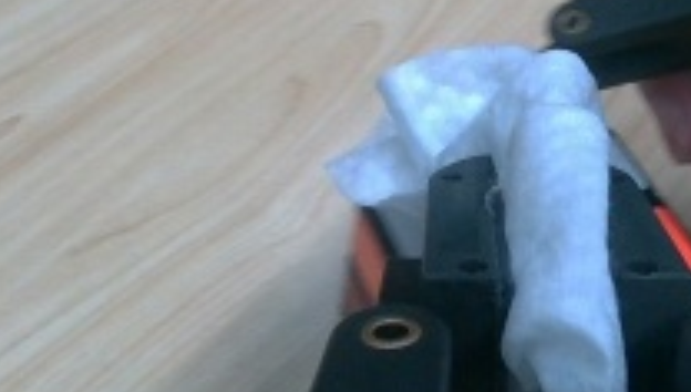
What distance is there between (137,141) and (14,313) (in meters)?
0.07

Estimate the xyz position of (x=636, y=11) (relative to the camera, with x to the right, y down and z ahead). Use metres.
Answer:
(0.052, -0.033, 0.122)

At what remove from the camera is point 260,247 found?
22.8 centimetres

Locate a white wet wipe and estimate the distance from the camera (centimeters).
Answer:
(553,234), 7.2 centimeters

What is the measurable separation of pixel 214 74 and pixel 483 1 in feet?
0.37

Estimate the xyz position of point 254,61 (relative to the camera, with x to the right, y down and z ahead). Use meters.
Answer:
(-0.033, -0.050, 0.278)

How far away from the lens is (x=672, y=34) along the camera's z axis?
0.12 metres

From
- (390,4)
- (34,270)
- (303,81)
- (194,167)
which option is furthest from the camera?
(390,4)

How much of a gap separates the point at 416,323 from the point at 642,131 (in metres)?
0.21

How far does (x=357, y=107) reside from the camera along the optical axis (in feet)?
0.86

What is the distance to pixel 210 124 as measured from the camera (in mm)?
259

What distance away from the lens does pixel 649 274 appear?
0.07 meters

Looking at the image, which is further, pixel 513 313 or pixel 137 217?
pixel 137 217

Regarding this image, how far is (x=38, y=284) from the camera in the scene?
22.3cm

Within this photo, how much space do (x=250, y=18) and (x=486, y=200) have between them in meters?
0.23

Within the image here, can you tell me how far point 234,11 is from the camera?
11.62 inches

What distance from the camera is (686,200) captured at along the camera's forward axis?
233 millimetres

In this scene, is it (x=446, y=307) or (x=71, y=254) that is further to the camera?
(x=71, y=254)
